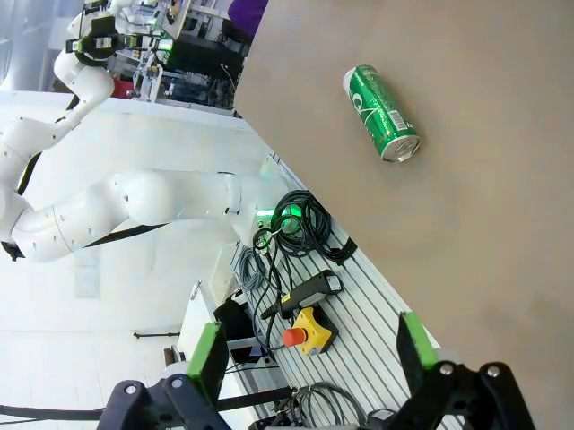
The camera sees pixel [56, 339] at a depth of 156.5 centimetres.
Between pixel [304, 382] and pixel [535, 367], the one lying at greater depth is pixel [304, 382].
Judging by eye, pixel [458, 36] is 30.7 centimetres from the camera.
The distance between the lens and pixel [225, 75] is 282.7 centimetres.
Seen from the camera, pixel [542, 56] lies at a depth of 22.7 centimetres.
The direct distance between pixel [542, 56] and pixel [458, 36] works out to 11.1 centimetres.
